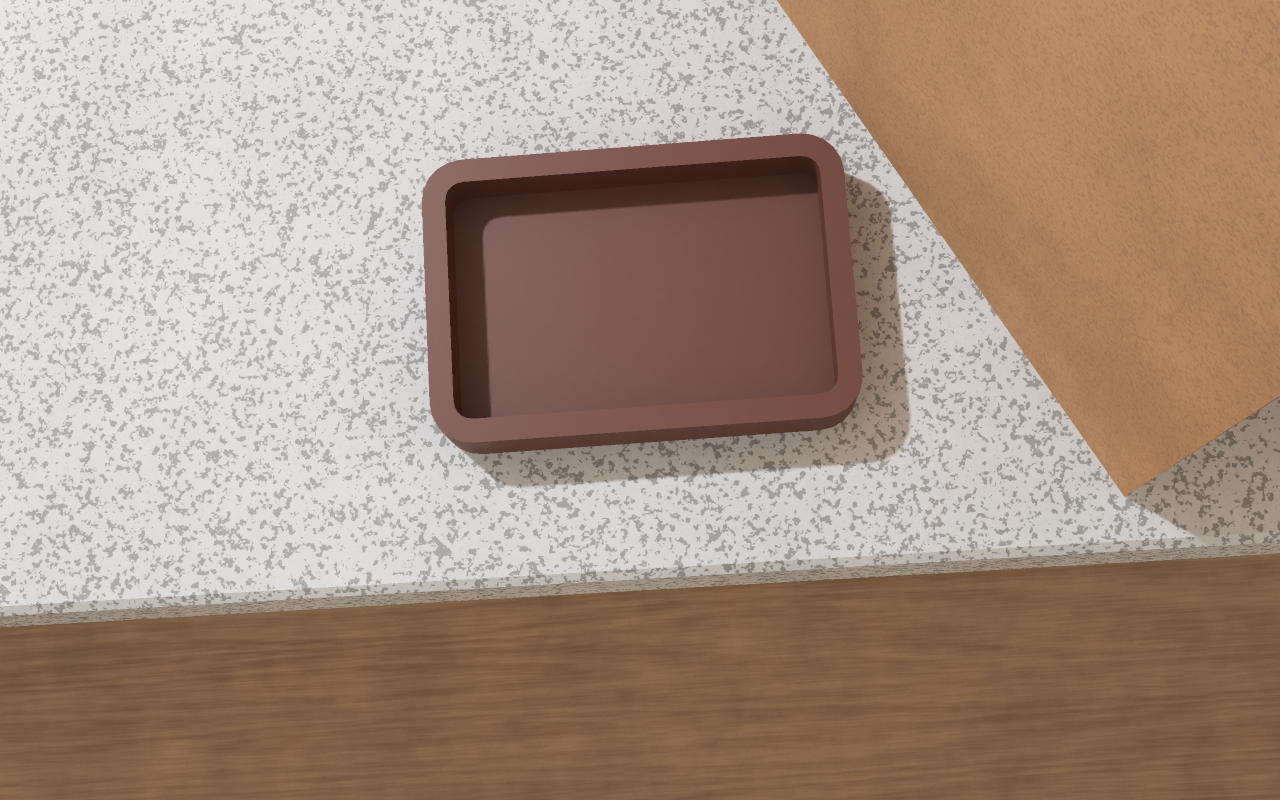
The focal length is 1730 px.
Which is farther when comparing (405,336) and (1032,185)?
(405,336)

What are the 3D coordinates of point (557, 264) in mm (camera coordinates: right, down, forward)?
(-19, -31, 391)

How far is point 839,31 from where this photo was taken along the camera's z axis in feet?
1.23

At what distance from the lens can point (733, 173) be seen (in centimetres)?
39.0

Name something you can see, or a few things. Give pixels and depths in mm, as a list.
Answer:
- tray [640,294]: 389 mm

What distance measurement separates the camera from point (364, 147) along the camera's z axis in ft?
1.32

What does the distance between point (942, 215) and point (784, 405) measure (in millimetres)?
56

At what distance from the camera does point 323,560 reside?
383 millimetres

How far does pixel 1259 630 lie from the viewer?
111.3 centimetres

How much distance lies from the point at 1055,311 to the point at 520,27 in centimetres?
14.4

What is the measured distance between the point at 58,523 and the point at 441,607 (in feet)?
2.50

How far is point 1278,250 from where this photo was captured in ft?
0.80

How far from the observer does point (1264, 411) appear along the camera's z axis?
37.9cm

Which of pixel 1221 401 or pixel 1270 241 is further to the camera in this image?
pixel 1221 401

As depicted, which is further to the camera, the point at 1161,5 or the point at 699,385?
the point at 699,385

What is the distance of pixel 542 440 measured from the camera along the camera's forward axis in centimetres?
37.5

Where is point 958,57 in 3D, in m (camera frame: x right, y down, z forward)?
(0.058, -0.062, 0.316)

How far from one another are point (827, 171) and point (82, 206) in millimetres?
172
